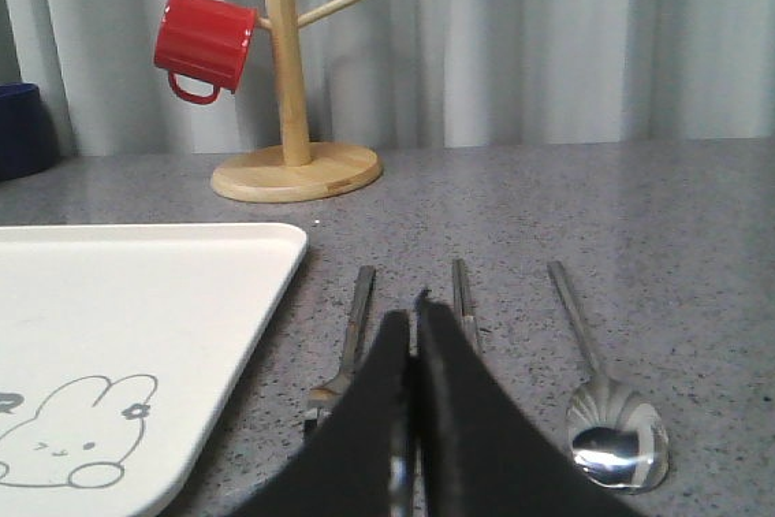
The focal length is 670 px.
Q: You're trying to reach the tray seen at column 116, row 333. Move left or right?
A: left
Q: You're trying to reach the slim silver utensil seen at column 459, row 276. Move left or right?
A: right
Q: You're trying to reach the slim shiny metal utensil seen at column 618, row 438. Move left or right?
A: right
Q: You're trying to reach the rabbit drawing seen at column 79, row 435. Move left or right?
A: left
Q: How much up or down, in end-effector terms, separates the jaws' aim from the rabbit drawing seen at column 79, row 435? Measure in inches.
A: down by 5.0 inches
